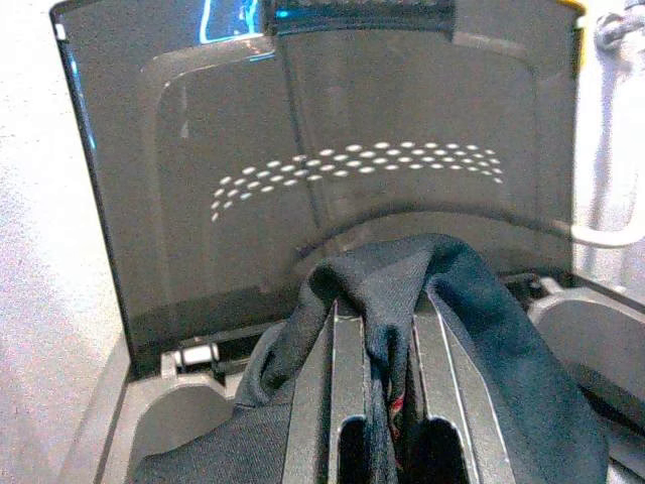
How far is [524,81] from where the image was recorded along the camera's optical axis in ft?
1.23

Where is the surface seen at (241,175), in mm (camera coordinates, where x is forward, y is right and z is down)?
(322, -65, -51)

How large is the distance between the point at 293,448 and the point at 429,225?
13.43 inches

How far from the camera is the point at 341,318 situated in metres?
0.09

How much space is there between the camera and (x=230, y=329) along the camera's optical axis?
1.117 ft

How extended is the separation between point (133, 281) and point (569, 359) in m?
0.39

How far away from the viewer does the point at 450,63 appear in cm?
34.9

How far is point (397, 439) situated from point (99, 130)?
28.4cm

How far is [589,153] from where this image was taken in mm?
650

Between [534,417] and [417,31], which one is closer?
[534,417]

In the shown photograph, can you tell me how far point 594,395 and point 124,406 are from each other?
38.2cm

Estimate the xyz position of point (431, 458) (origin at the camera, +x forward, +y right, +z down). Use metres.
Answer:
(0.070, 0.018, 0.037)

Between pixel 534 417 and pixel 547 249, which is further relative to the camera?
pixel 547 249

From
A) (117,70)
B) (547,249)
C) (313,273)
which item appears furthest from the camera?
(547,249)

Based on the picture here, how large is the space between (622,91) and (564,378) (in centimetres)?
65.0

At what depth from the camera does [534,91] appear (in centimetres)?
38.0

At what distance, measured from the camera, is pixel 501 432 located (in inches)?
2.54

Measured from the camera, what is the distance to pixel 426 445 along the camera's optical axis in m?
0.07

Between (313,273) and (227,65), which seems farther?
(227,65)

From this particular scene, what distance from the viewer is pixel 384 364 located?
80 millimetres

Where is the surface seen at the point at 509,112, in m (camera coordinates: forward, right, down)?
(0.379, 0.171, -0.120)

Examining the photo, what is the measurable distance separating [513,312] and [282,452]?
0.285 feet

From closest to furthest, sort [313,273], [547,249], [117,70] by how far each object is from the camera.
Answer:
[313,273], [117,70], [547,249]
